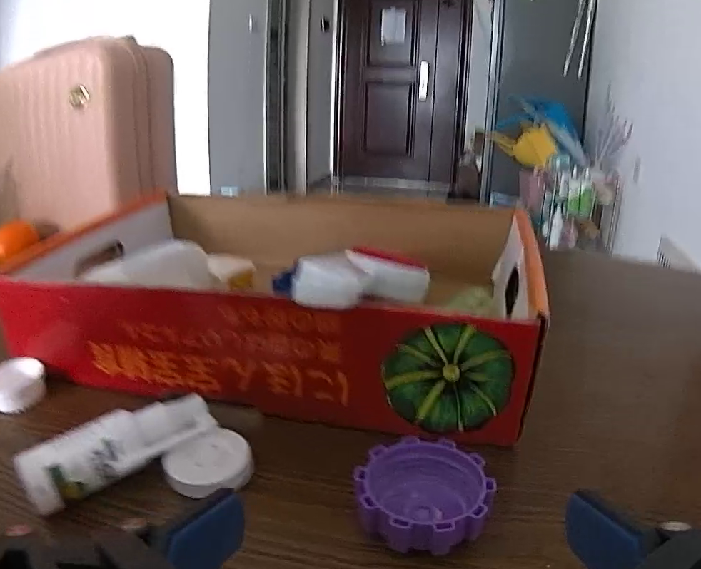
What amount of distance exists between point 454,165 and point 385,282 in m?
4.568

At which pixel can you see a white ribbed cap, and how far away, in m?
(15, 383), 0.272 m

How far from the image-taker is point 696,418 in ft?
0.847

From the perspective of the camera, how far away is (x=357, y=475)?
0.648ft

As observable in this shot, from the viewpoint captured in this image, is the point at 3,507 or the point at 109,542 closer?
the point at 109,542

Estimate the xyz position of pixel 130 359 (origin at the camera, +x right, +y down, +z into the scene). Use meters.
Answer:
(-0.122, 0.037, 0.274)

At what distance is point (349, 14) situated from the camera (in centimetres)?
439.2

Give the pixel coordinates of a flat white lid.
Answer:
(210, 463)

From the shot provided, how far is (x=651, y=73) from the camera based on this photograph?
1.494m

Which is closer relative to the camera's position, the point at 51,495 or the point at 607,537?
the point at 607,537

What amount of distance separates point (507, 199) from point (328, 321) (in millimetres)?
2806

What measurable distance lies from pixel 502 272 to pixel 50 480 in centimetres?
34.4

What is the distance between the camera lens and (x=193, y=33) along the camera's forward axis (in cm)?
255.9

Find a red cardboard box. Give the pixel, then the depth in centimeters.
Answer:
(263, 354), 25.0 centimeters

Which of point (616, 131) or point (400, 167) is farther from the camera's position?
point (400, 167)

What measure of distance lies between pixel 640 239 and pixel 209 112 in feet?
7.344

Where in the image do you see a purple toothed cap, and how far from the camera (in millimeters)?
(424, 493), 188 millimeters

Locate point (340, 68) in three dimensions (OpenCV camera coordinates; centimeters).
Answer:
(-13.2, -199.2, 458.7)

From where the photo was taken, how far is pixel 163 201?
48.2cm

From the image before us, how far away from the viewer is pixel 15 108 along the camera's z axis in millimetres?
511

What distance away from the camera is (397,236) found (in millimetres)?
449
